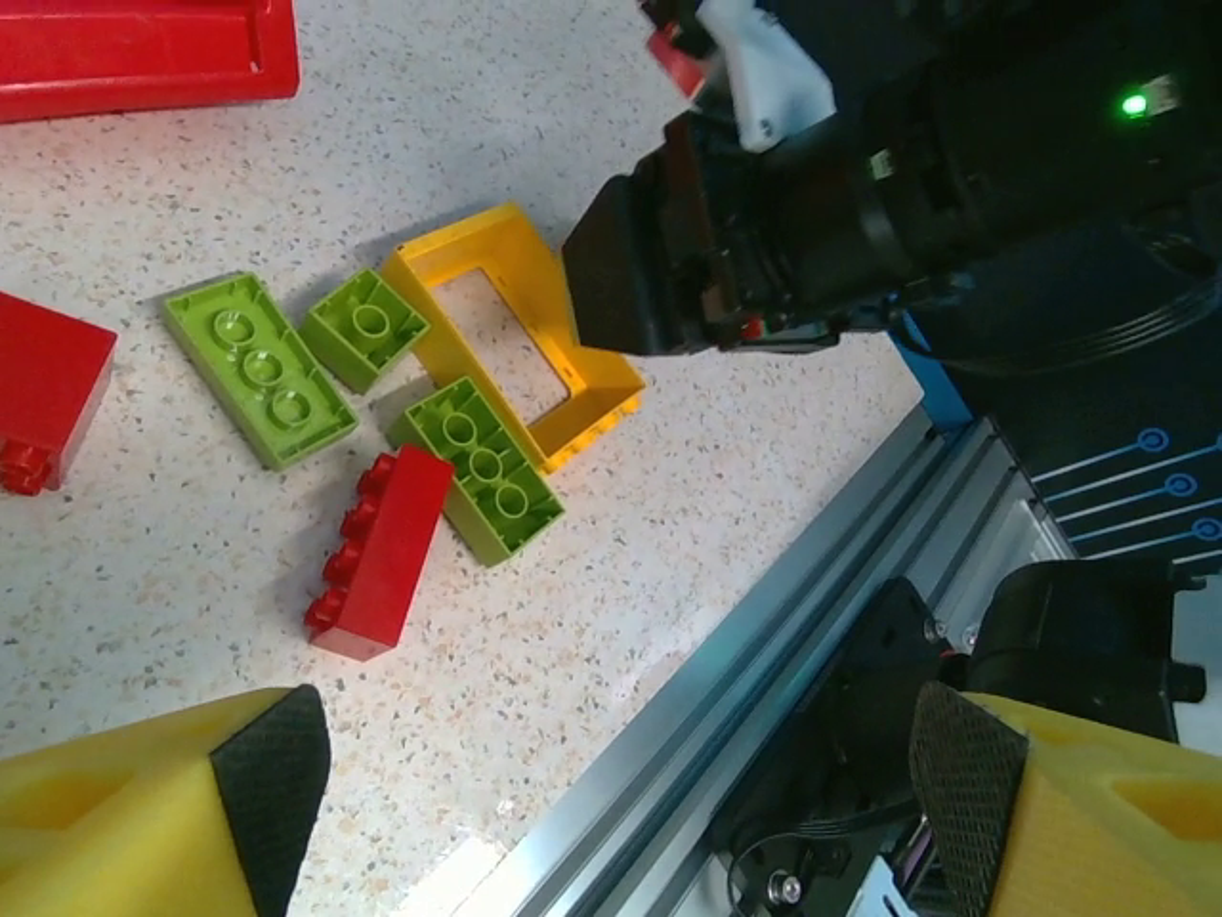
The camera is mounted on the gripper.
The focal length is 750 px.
1. What's the span of the red brick along its longest direction (centimeters)?
6.9
2. Test: the red brick width greater than 4 cm? Return a boolean.
false
3. Work out how far the red brick is from the camera's viewpoint. Answer in centimeters.
22.7
